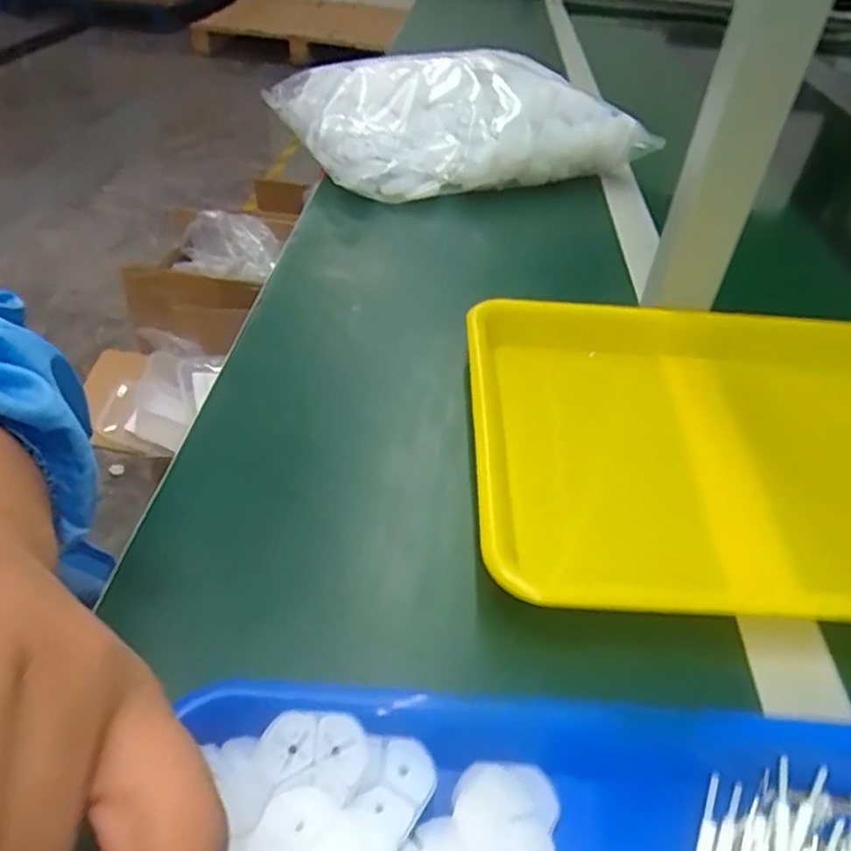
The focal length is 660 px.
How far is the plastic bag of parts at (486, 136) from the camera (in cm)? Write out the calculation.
Edges: (263, 94), (663, 145)
Actual size ≈ 43.7 cm
Size in pixels = sqrt((663 - 263)^2 + (145 - 94)^2) = 403 px
Depth = focal length * actual size / size in pixels = 660 * 43.7 / 403 = 71.6 cm
